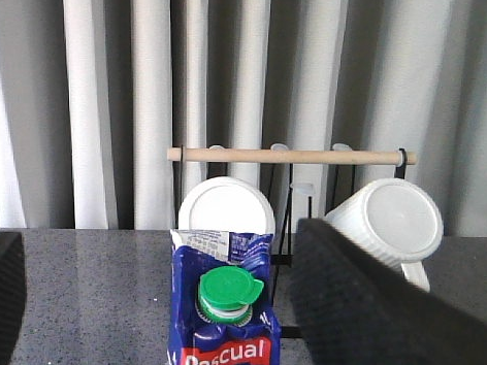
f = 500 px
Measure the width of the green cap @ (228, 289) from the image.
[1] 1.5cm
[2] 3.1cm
[2] 3.1cm

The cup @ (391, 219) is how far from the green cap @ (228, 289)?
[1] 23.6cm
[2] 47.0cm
[1] 23.6cm

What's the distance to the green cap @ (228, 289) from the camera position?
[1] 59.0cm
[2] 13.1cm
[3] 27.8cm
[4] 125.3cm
[3] 27.8cm

